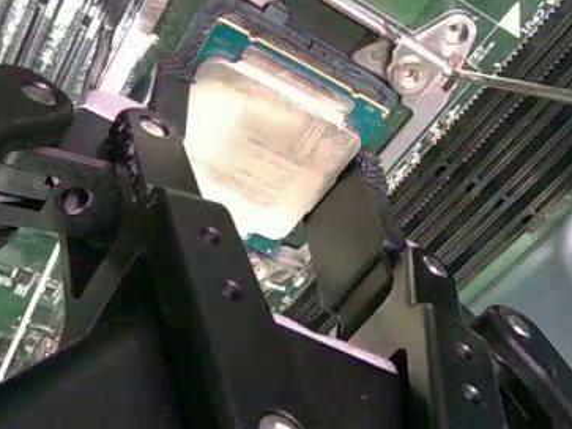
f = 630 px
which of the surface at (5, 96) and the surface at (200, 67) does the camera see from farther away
The surface at (200, 67).
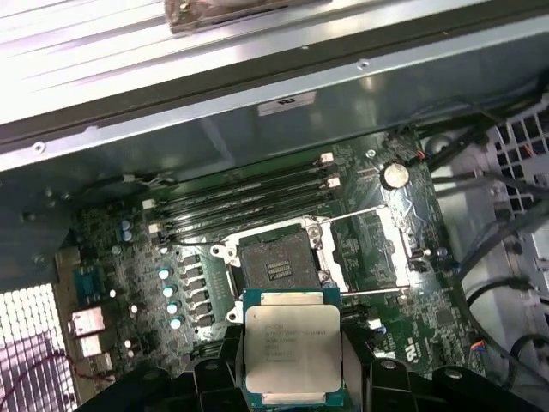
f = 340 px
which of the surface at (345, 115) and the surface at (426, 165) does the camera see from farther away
The surface at (426, 165).
